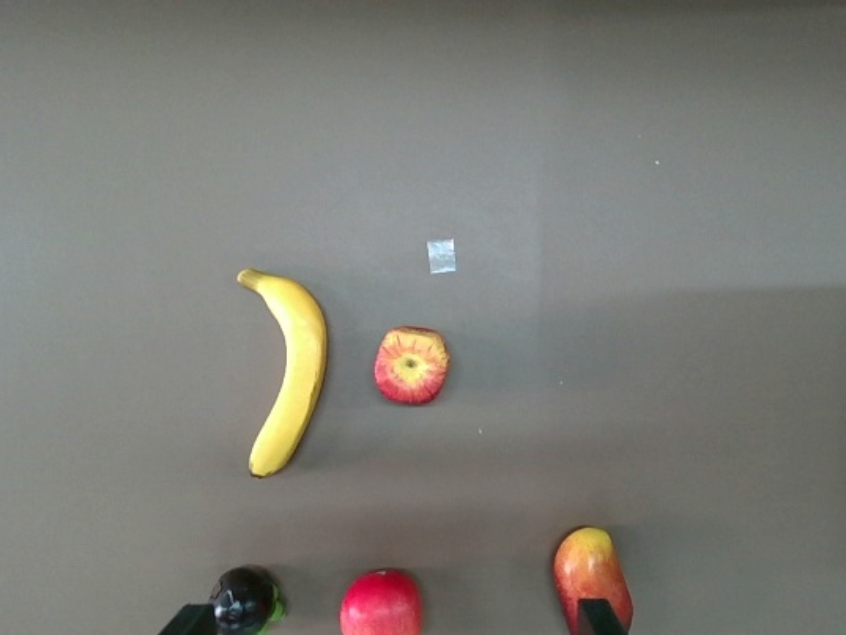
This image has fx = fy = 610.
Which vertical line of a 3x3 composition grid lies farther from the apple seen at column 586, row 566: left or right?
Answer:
Left
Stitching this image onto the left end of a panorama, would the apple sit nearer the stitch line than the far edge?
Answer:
Yes
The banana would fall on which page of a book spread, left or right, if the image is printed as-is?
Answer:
Left
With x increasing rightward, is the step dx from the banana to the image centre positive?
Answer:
Yes
